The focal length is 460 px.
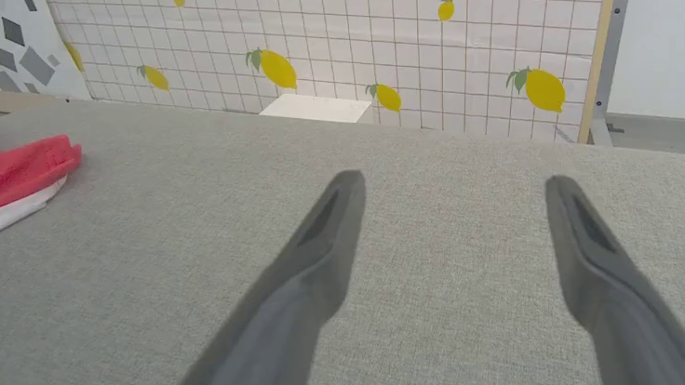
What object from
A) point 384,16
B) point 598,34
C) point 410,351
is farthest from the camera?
point 384,16

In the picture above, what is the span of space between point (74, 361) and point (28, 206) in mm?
170

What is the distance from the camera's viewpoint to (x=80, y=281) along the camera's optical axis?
0.333 meters

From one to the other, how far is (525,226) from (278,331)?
27.4cm

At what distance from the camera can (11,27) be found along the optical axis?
1.303 metres

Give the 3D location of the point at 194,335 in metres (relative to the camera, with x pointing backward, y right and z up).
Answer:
(-0.283, -0.079, -0.078)

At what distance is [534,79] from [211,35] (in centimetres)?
72.3

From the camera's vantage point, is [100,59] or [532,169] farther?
[100,59]

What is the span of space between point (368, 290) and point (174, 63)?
1.053m

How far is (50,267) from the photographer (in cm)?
34.9

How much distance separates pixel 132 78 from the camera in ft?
4.137

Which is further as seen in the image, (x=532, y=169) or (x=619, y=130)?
(x=619, y=130)

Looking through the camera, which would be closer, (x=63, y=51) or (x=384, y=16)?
(x=384, y=16)

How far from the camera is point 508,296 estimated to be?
265 mm

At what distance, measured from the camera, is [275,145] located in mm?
457

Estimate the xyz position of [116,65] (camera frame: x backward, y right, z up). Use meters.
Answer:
(-1.252, -0.558, 0.322)

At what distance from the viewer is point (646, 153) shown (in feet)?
1.230

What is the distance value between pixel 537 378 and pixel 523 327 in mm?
29

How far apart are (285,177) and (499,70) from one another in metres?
0.622

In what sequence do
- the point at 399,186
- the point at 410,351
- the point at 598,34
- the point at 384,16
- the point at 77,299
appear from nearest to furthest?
the point at 410,351, the point at 77,299, the point at 399,186, the point at 598,34, the point at 384,16

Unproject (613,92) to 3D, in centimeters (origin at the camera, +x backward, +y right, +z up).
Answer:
(-95.1, 62.1, 22.6)

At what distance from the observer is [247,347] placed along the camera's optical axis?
2.76 inches

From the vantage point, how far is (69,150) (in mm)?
435
